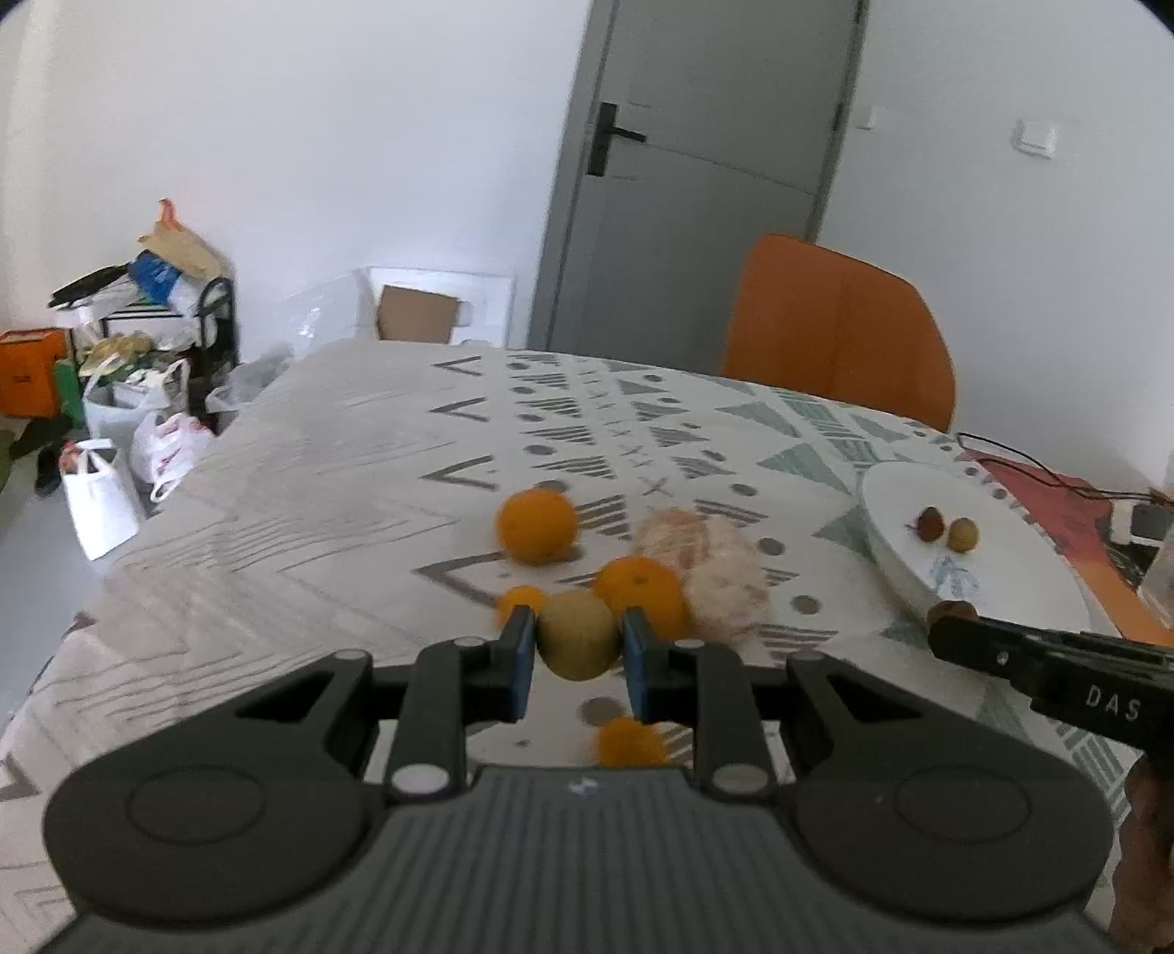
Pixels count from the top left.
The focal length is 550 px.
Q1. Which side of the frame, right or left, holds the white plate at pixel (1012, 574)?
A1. right

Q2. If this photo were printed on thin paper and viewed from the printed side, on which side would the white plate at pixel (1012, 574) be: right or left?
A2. right

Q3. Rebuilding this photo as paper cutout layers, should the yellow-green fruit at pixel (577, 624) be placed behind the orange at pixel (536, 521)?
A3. no

